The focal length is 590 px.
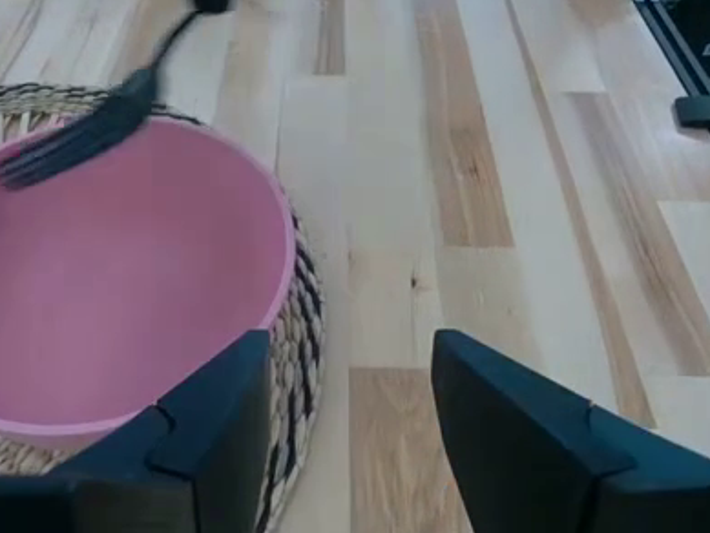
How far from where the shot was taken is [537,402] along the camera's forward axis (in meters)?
0.078

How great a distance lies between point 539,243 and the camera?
1.083 ft

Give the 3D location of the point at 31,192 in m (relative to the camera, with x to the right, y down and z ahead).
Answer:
(-0.151, -0.035, 0.263)

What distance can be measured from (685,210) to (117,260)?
1.030 ft

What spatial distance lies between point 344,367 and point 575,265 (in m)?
0.138

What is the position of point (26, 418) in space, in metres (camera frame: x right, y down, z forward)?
(-0.131, 0.061, 0.225)

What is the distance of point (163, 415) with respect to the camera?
0.228ft

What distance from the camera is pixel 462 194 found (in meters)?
0.350

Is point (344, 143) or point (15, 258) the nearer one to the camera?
point (15, 258)

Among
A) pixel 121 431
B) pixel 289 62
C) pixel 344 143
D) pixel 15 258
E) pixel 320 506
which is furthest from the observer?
pixel 289 62

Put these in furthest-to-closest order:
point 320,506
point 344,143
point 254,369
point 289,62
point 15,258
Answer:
1. point 289,62
2. point 344,143
3. point 15,258
4. point 320,506
5. point 254,369

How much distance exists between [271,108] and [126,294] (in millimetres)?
173

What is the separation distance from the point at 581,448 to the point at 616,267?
0.923 ft

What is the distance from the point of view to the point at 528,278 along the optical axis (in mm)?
315

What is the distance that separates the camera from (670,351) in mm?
294

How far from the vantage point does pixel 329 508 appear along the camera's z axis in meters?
0.237

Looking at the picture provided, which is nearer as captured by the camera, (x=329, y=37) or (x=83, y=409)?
(x=83, y=409)

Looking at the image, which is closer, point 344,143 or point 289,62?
point 344,143

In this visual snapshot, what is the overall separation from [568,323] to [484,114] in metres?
0.162

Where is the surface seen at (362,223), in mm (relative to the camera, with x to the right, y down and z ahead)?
(3, -24, 332)

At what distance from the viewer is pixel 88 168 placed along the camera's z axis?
27.1 centimetres

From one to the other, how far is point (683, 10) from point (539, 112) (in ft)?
1.122

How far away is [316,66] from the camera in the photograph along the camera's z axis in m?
0.422
